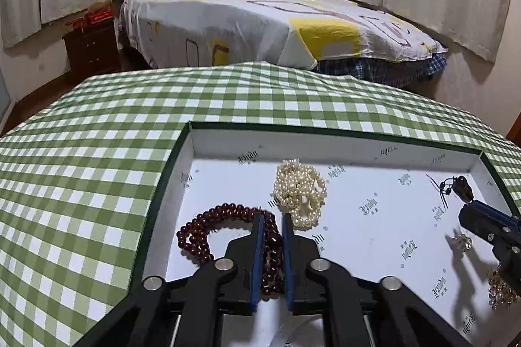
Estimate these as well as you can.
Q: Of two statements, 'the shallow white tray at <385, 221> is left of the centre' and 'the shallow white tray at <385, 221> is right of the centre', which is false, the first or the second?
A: the first
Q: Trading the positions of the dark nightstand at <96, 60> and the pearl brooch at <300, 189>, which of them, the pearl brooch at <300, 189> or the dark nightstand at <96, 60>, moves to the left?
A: the pearl brooch
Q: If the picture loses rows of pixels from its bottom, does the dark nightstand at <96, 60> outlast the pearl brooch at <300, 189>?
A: yes
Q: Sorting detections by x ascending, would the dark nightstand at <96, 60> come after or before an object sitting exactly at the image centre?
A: before
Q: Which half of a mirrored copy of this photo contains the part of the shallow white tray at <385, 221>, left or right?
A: left
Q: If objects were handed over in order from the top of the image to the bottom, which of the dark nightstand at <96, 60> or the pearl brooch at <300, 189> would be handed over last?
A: the pearl brooch
